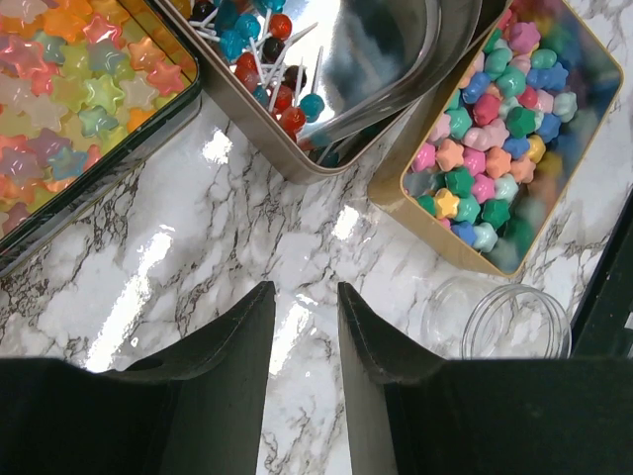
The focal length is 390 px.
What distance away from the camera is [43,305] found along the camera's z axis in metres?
0.230

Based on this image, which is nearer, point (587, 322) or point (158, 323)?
point (158, 323)

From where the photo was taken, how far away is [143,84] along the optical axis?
0.755 ft

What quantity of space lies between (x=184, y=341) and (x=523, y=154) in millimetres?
313

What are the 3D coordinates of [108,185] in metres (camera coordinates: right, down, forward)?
(-0.125, -0.034, 0.228)

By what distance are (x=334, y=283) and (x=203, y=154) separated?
127 millimetres

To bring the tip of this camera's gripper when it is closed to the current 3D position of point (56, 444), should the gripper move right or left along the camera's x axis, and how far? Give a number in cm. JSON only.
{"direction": "left", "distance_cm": 1.7}

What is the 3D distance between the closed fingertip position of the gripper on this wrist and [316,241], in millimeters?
131

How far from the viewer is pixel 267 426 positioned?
0.899ft

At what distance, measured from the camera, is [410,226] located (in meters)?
0.289

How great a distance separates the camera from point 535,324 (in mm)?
343

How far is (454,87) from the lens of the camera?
0.828 feet

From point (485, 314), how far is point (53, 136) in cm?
33.3

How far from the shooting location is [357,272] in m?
0.289

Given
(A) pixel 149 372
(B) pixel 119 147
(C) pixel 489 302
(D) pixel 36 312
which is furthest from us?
(C) pixel 489 302

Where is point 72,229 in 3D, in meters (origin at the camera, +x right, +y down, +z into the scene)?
(-0.149, -0.008, 0.233)

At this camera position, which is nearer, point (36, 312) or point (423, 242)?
point (36, 312)

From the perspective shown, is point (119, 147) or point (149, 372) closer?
point (149, 372)

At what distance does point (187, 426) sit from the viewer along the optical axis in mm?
57

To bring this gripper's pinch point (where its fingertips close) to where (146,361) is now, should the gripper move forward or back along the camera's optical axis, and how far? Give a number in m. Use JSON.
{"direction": "back", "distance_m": 0.073}

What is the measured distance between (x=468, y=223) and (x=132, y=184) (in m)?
0.241

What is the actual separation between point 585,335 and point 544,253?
9.6cm

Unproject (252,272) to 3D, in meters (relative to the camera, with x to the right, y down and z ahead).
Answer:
(-0.046, 0.021, 0.266)

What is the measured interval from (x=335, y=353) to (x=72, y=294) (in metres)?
0.179

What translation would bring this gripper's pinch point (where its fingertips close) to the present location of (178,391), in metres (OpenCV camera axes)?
(-0.013, 0.002, -0.096)

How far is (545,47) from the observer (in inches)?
12.34

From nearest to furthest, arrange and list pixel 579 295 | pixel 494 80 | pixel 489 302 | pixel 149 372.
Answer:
pixel 149 372 → pixel 494 80 → pixel 489 302 → pixel 579 295
